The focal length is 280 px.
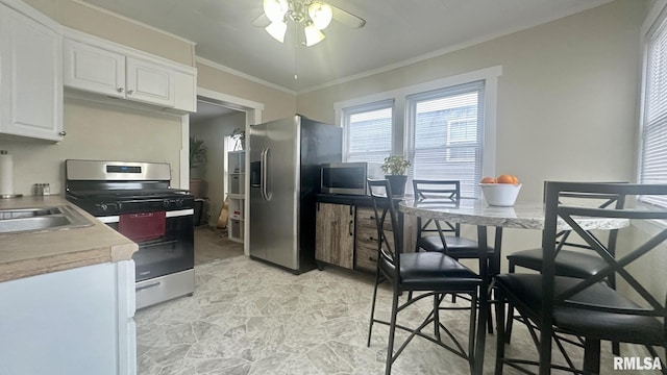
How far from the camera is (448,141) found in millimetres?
3094

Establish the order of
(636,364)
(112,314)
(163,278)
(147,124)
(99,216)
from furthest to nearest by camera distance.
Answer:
(147,124) > (163,278) > (99,216) > (636,364) > (112,314)

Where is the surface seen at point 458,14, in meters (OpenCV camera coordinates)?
(1.08, -1.51, 2.40)

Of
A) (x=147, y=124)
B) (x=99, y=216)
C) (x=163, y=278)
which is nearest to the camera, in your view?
(x=99, y=216)

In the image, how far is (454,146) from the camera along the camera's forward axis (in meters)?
3.04

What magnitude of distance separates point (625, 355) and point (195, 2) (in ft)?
12.9

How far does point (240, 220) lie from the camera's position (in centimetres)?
476

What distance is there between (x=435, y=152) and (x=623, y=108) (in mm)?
1515

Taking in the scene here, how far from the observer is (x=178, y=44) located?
287cm

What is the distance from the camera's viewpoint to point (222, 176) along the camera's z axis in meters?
5.81

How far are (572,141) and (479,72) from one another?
3.45ft

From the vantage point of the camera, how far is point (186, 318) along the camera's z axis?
2.15 metres

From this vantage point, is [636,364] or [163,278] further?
[163,278]

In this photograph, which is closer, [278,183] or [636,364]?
[636,364]

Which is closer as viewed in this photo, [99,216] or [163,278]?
[99,216]

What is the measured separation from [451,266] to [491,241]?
1.65 m

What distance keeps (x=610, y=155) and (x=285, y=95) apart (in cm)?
385

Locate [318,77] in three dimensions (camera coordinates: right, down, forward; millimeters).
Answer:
(-212, -1542, 3867)

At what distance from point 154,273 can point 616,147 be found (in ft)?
12.5

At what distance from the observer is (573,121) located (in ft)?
7.68

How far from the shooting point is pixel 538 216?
109 cm

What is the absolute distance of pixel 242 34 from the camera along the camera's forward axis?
8.98 ft

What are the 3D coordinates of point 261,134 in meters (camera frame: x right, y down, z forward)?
(-0.93, -0.67, 3.53)
